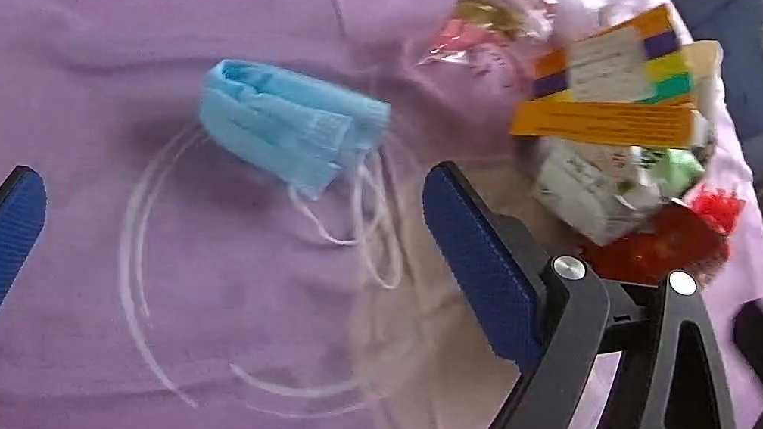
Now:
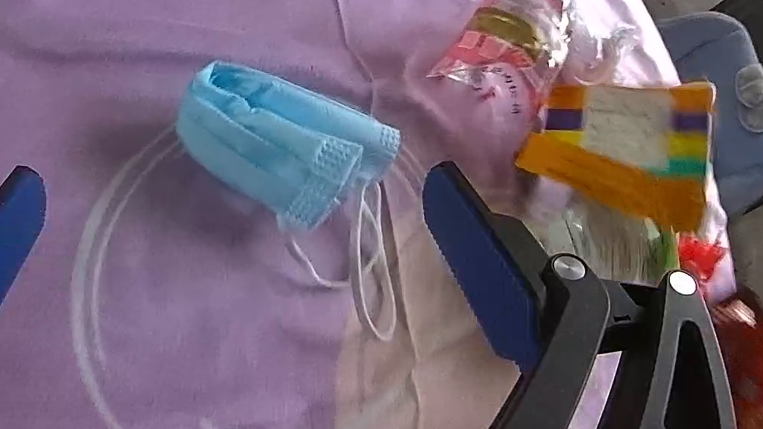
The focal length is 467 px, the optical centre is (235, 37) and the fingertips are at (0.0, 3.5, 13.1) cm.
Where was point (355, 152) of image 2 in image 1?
[344, 122]
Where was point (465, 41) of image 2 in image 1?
[448, 28]
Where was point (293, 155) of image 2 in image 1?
[292, 129]
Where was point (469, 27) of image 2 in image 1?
[452, 15]
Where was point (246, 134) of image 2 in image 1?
[254, 115]
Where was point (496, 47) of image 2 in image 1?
[475, 32]
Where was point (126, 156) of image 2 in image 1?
[161, 144]
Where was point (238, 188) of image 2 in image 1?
[254, 163]
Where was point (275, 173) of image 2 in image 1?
[282, 147]
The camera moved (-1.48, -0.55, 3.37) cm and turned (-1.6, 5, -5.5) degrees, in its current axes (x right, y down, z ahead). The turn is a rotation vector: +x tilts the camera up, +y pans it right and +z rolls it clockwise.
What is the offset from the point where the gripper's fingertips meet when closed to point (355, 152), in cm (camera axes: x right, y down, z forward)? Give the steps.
In image 1: (344, 122)
Lens distortion: small
Corrected for the turn = (344, 122) rotated by (1.6, -5, 5.5) degrees = (294, 115)
Shift in x = 294 − 355 = -61 px
Pixels from centre = 294 − 235 = 59 px
Depth = (focal length × move right − pixels from centre × move ahead) ÷ shift = (467 × (-1.48) − 59 × 3.37) ÷ (-61) = (-691.16 − 198.83) ÷ (-61) = -889.99 ÷ (-61) = 14.6 cm
Right of the camera ≈ 3.9 cm
Down from the camera ≈ 3.8 cm
Offset = (right, down, depth) − fingertips = (3.9, 3.8, 14.6) − (0.0, 3.5, 13.1) = (3.9, 0.3, 1.5) cm
Between the fingers? maybe
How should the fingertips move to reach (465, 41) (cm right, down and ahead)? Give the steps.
In image 1: (448, 28)
Lens distortion: large, but it mostly cancels out here
Corrected for the turn = (448, 28) rotated by (1.6, -5, 5.5) degrees = (401, 33)
Shift in x = 401 − 465 = -64 px
Pixels from centre = 401 − 235 = 166 px
Depth = (focal length × move right − pixels from centre × move ahead) ÷ shift = (467 × (-1.48) − 166 × 3.37) ÷ (-64) = (-691.16 − 559.42) ÷ (-64) = -1250.58 ÷ (-64) = 19.5 cm
Right of the camera ≈ 10.5 cm
Down from the camera ≈ 0.2 cm
Offset = (right, down, depth) − fingertips = (10.5, 0.2, 19.5) − (0.0, 3.5, 13.1) = (10.5, -3.3, 6.4) cm
Between the fingers? no
